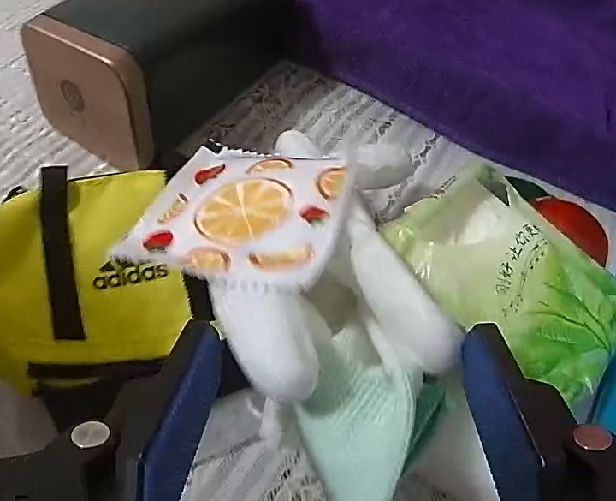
Input: Estimate the distance from the camera to the orange-print sachet seen at (x=246, y=216). I need it in inches.
Output: ~5.3 inches.
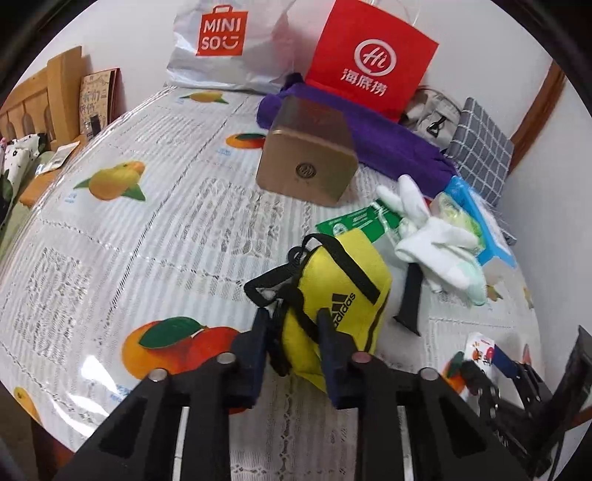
Input: Estimate the distance from the camera to the fruit-print tablecloth seen at (x=148, y=222). I need it in inches.
Output: ~5.9 inches.
